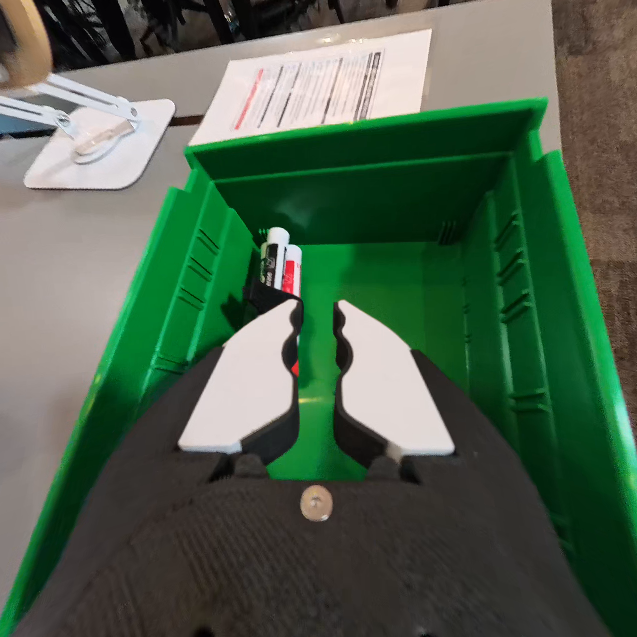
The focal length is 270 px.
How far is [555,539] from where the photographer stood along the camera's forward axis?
50 mm

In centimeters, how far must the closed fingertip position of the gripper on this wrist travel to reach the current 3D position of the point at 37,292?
38.1

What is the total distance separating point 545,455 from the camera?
0.110 m

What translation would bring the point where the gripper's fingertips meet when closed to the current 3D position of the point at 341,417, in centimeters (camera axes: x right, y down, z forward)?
(0.7, 3.4, -7.3)

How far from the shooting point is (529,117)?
136 millimetres

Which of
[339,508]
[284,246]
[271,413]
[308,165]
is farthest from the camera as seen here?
[284,246]

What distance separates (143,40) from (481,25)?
2751 mm

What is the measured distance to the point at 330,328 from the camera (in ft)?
0.737

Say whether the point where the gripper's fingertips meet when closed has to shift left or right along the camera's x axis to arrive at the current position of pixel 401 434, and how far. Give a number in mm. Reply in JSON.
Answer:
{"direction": "right", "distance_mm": 21}

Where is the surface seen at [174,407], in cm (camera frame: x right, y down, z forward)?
(-3.9, 2.4, 7.3)

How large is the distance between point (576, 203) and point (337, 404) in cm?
129.3

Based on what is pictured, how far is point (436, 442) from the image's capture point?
6.6cm

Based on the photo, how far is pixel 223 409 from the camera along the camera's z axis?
0.239 ft

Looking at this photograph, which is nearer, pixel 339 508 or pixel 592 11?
pixel 339 508

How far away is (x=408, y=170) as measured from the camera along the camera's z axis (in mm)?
173

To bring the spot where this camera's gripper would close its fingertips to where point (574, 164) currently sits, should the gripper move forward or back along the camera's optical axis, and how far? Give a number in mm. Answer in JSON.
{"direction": "forward", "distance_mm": 825}

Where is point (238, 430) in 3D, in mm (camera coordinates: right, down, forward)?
(-20, 28, 68)

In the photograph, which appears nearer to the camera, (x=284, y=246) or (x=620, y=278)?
(x=284, y=246)

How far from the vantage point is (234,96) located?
0.370 meters

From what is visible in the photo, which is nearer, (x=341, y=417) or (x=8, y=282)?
(x=341, y=417)

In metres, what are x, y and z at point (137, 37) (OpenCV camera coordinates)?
(-1.382, -2.142, 2.036)

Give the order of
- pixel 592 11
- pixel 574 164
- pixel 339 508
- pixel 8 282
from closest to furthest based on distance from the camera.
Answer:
pixel 339 508 → pixel 8 282 → pixel 574 164 → pixel 592 11

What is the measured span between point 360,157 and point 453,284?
119 mm

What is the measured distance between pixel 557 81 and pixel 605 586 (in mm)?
1734

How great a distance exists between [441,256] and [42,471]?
1.298ft

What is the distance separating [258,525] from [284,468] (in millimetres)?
167

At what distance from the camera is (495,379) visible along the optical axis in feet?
0.494
